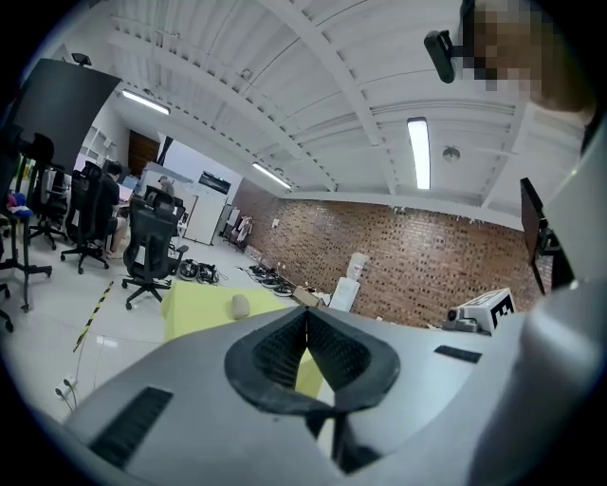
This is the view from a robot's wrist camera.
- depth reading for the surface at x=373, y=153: 2.0m
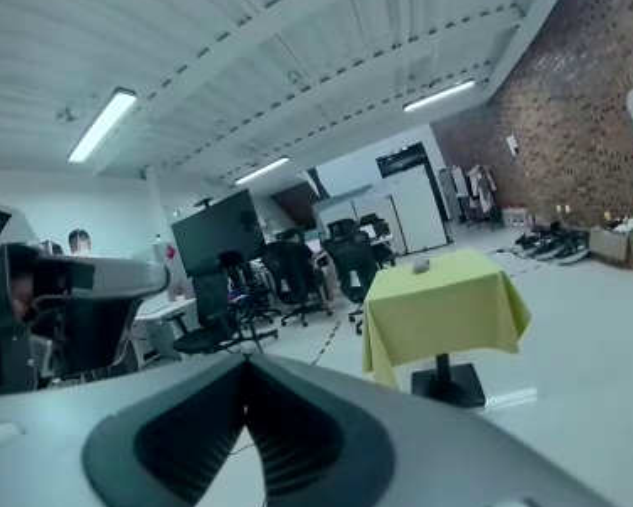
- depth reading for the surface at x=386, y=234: 3.7m
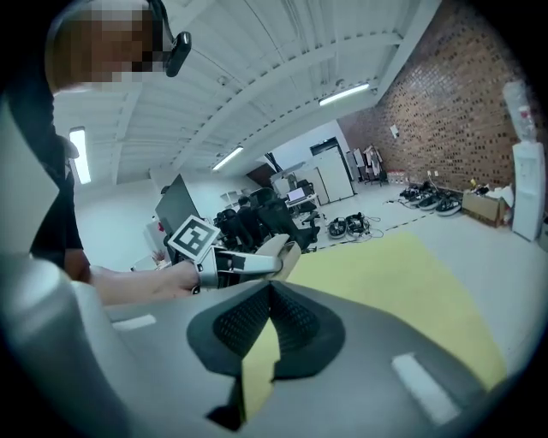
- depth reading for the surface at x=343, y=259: 0.4m
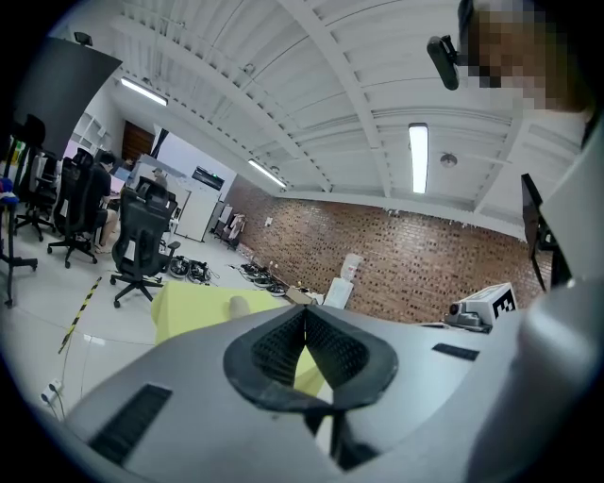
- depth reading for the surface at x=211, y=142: 2.9m
